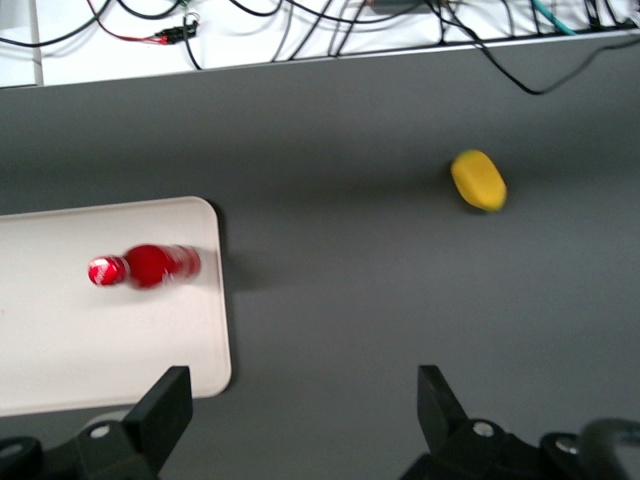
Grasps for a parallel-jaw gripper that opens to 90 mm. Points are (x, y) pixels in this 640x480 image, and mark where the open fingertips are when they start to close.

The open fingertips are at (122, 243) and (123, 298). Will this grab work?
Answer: Yes

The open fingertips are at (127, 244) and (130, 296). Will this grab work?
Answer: Yes

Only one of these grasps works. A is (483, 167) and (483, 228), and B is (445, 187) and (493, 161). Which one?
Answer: B

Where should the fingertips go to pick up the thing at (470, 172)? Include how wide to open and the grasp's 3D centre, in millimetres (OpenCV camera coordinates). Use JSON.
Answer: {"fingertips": [[458, 154], [486, 215]], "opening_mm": 90, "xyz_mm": [196, -73, 510]}

